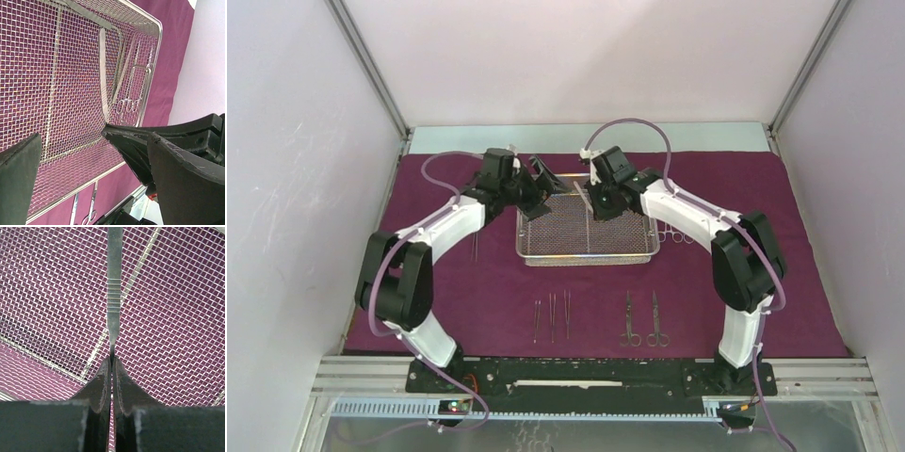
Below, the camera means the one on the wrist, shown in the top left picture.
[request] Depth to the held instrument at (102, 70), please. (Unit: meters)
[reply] About 0.342 m
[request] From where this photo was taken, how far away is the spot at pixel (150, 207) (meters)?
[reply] About 0.895 m
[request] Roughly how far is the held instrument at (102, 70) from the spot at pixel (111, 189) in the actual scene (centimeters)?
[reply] About 33.0 cm
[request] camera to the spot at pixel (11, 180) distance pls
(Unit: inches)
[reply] About 3.7 in
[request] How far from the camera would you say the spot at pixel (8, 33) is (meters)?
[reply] About 0.196 m
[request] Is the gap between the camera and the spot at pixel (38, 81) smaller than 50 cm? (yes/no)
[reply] Yes
